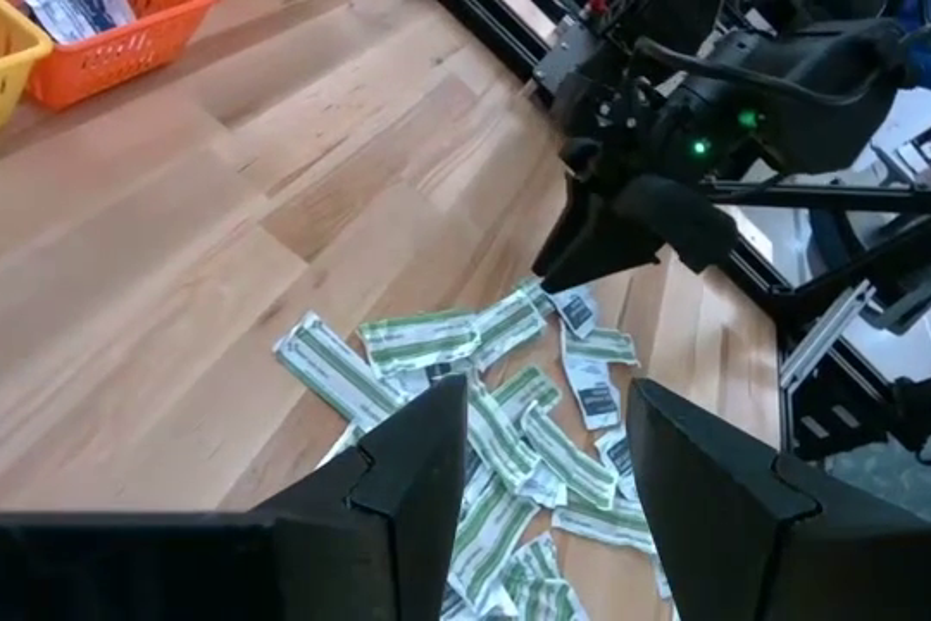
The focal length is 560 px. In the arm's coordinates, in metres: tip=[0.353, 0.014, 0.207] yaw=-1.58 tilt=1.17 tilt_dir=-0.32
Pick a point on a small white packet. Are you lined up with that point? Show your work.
Small white packet: at (314, 352)
Where the gripper would land if lowered vertically: (238, 618)
Error right in the image ≈ -0.002 m
Error up in the image ≈ 0.132 m
Image right, in the arm's axes = (cos(yaw), sin(yaw)) = (cos(-1.58), sin(-1.58)) = (-0.009, -1.000)
Image up, in the arm's axes = (-sin(yaw), cos(yaw)) = (1.000, -0.009)
Move = error right × image right + error up × image up = -0.002 × (-0.009, -1.000) + 0.132 × (1.000, -0.009) = (0.132, 0.001) m
Goal = tip + move = (0.353, 0.014) + (0.132, 0.001) = (0.485, 0.015) m
Distance to move = √(0.132² + 0.001²) = 0.132 m
Lined up (within 0.02 m)? 0.132 ≥ 0.02, so no
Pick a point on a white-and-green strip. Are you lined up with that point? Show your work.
White-and-green strip: at (590, 480)
Where the gripper would land if lowered vertically: (238, 618)
Error right in the image ≈ 0.199 m
Error up in the image ≈ 0.110 m
Image right, in the arm's axes = (cos(yaw), sin(yaw)) = (cos(-1.58), sin(-1.58)) = (-0.009, -1.000)
Image up, in the arm's axes = (-sin(yaw), cos(yaw)) = (1.000, -0.009)
Move = error right × image right + error up × image up = 0.199 × (-0.009, -1.000) + 0.110 × (1.000, -0.009) = (0.108, -0.200) m
Goal = tip + move = (0.353, 0.014) + (0.108, -0.200) = (0.461, -0.186) m
Distance to move = √(0.108² + (-0.200)²) = 0.227 m
Lined up (within 0.02 m)? 0.227 ≥ 0.02, so no
